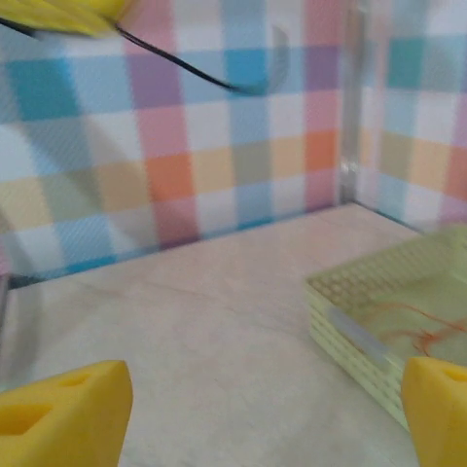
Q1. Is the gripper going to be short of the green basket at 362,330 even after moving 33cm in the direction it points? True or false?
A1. False.

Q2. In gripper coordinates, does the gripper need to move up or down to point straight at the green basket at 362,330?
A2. Down.

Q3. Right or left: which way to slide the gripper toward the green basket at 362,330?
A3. Right.

